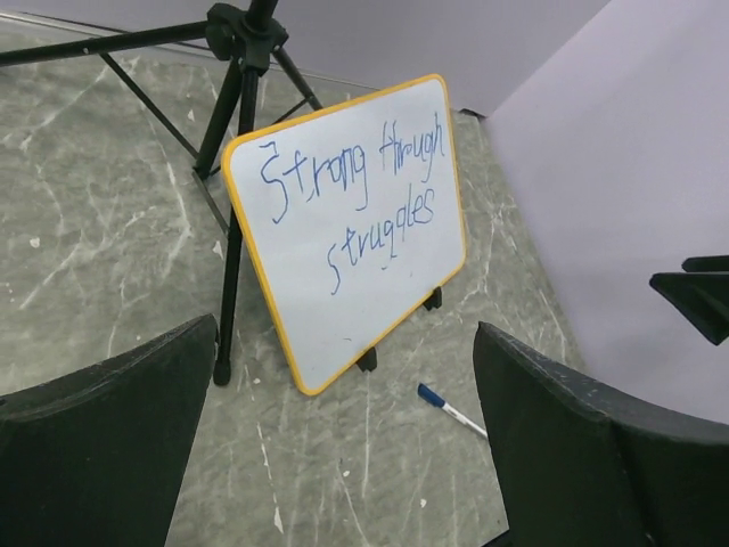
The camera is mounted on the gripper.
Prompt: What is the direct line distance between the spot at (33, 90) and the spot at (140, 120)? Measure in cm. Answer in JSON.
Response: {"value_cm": 10.8}

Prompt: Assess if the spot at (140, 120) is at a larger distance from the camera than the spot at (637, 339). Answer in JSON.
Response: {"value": false}

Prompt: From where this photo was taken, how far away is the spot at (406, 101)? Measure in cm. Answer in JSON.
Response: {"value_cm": 52.4}

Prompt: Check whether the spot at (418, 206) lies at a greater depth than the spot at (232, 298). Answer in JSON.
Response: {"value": true}

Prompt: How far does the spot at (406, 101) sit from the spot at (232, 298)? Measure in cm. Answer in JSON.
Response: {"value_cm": 30.2}

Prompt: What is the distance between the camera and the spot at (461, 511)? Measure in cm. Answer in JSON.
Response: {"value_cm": 54.4}

